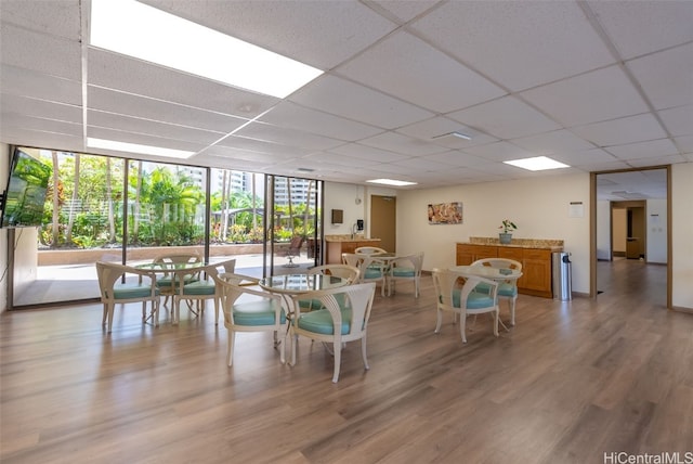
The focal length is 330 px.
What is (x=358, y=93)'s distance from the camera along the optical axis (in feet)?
9.14

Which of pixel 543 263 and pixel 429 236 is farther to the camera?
pixel 429 236

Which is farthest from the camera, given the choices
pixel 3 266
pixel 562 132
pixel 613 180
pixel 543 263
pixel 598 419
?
pixel 613 180

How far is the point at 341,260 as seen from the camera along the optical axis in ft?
26.7

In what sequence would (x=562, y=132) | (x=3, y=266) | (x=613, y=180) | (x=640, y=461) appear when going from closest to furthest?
1. (x=640, y=461)
2. (x=562, y=132)
3. (x=3, y=266)
4. (x=613, y=180)

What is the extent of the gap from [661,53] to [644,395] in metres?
2.56

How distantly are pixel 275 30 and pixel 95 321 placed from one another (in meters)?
4.67

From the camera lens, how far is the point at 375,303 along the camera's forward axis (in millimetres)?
5914

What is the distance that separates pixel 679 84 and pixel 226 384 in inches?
169

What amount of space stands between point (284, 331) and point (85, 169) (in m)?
4.74

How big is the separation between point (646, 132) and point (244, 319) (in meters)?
4.82

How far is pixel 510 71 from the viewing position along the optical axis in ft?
7.70

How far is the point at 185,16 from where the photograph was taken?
1815 millimetres

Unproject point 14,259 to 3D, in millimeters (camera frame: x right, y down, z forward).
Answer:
(-5120, 426, 5133)

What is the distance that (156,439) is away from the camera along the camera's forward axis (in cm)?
210

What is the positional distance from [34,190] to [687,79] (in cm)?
671

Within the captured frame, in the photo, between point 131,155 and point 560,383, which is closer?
point 560,383

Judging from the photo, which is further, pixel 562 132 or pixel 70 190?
pixel 70 190

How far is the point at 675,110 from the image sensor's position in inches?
120

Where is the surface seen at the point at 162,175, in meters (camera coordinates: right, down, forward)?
(-3.53, -1.09, 6.39)

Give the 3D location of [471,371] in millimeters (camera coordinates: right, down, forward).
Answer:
(1184, 1317, 3150)

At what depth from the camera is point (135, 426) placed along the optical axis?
2236mm

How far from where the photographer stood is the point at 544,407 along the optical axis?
8.30 ft
